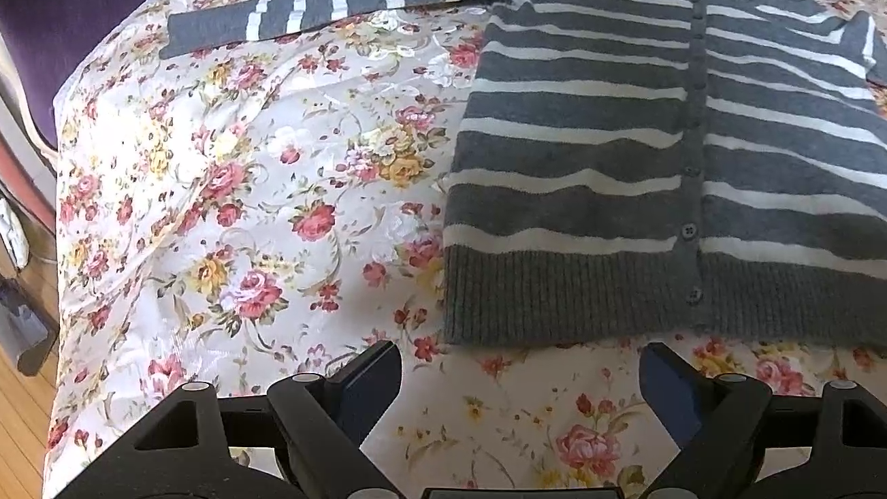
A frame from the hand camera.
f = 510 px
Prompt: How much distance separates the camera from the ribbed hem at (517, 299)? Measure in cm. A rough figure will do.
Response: About 22 cm from the camera.

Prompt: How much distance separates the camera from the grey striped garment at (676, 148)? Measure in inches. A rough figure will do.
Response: About 11 in.

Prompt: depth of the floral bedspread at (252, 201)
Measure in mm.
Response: Maybe 248 mm.

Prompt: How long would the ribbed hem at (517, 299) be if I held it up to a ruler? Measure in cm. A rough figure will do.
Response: Roughly 11 cm.

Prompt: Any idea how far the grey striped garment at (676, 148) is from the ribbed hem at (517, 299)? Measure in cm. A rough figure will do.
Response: About 13 cm.

